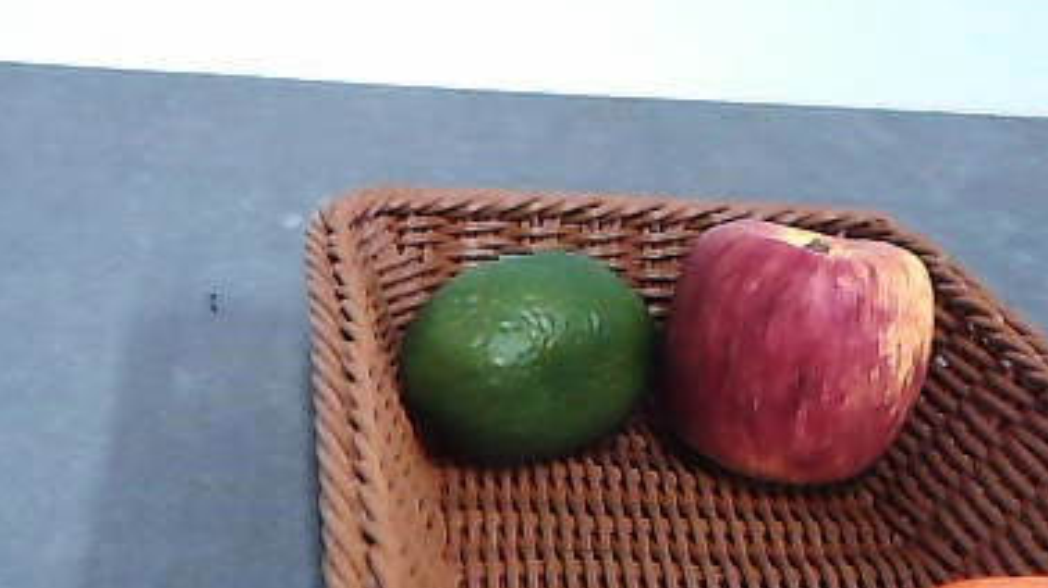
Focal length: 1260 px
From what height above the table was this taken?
around 210 mm
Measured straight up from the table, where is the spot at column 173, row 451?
around 0 mm
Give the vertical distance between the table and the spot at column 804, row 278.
around 78 mm
